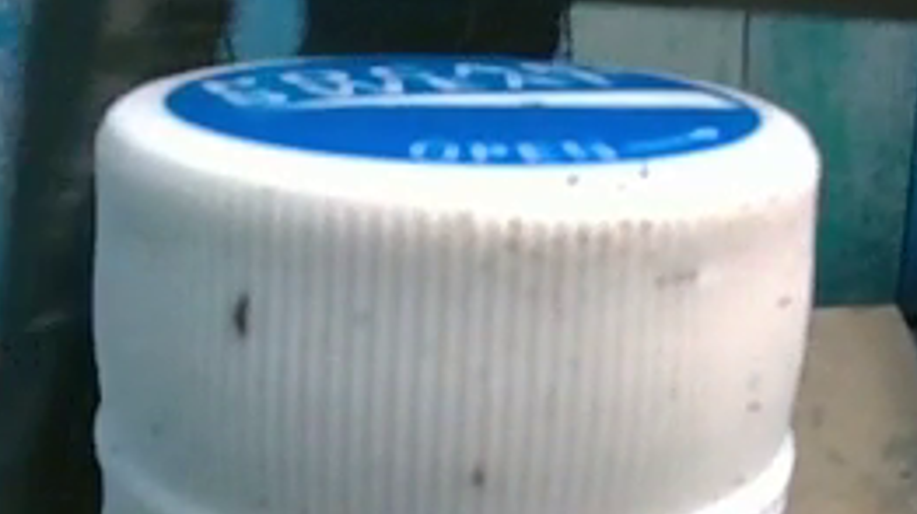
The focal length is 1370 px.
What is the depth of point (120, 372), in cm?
5.6
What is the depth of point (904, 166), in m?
0.662
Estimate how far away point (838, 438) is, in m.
0.550
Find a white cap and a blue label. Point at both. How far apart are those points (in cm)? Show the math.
White cap: pixel (453, 323), depth ≈ 4.7 cm
Blue label: pixel (414, 110), depth ≈ 5.5 cm
Offset in the image plane ≈ 0.9 cm
Depth offset = 5.5 − 4.7 = 0.8 cm
Straight-line distance = √(offset in the image plane² + depth offset²) = √(0.9² + 0.8²) = 1.2 cm
